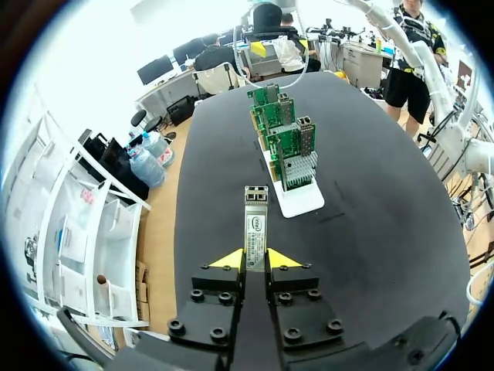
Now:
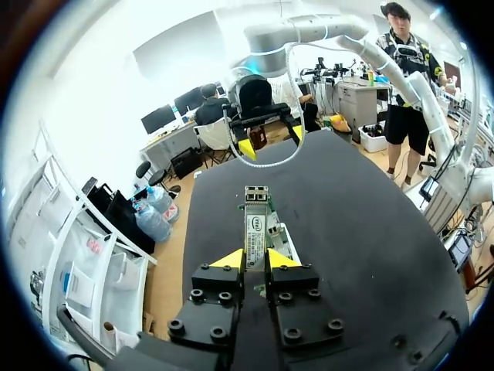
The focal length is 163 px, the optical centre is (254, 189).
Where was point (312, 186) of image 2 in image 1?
[314, 107]
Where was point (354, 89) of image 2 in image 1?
[360, 51]
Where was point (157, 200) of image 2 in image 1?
[153, 144]
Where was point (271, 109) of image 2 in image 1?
[280, 28]
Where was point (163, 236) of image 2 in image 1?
[157, 181]
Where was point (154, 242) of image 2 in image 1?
[148, 187]
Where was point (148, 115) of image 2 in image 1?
[145, 67]
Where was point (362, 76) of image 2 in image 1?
[370, 44]
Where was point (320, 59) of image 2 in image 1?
[328, 20]
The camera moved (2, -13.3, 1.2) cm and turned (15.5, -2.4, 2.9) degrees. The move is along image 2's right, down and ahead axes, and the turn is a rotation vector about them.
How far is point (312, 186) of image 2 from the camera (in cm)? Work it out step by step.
Match in image 1: (314, 107)
Lens distortion: too large to triangulate
Estimated depth ≈ 47.6 cm
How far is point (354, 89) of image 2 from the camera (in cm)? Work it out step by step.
Match in image 1: (360, 51)
Lens distortion: too large to triangulate
Estimated depth ≈ 131.5 cm
